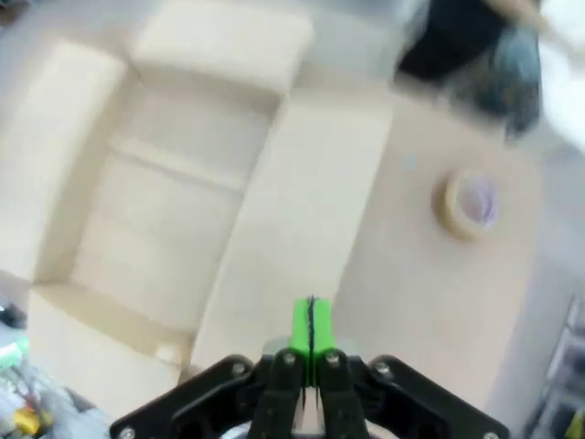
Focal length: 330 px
Is the gap between the camera and the surface at (142,205) smaller than 7 in? Write 1 for yes and 0 for no.
0

Camera-to-surface at (230,60) range? Roughly is fine.
14 in

Which is further into the scene, the surface at (513,54) or the surface at (509,326)?
The surface at (513,54)

closer one? the surface at (83,77) / the surface at (528,205)
The surface at (83,77)

Distance of the surface at (498,152) from the lens? Roughly is fine.
19 in

How far is the surface at (513,54) away from the surface at (230,60)? Roughly is fine.
59 in

